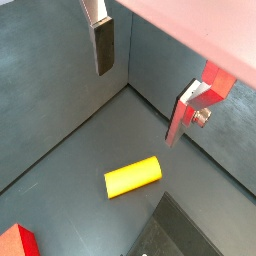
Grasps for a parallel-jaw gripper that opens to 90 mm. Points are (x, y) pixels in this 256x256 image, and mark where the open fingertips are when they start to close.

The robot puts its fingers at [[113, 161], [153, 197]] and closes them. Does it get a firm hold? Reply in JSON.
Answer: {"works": true}

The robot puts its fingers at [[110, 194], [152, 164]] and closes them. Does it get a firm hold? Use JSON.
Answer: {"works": false, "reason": "too_narrow"}

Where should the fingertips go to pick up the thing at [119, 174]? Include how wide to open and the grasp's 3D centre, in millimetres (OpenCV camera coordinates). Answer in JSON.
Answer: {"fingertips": [[128, 162], [137, 197]], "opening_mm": 54, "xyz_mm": [14, 70, 291]}

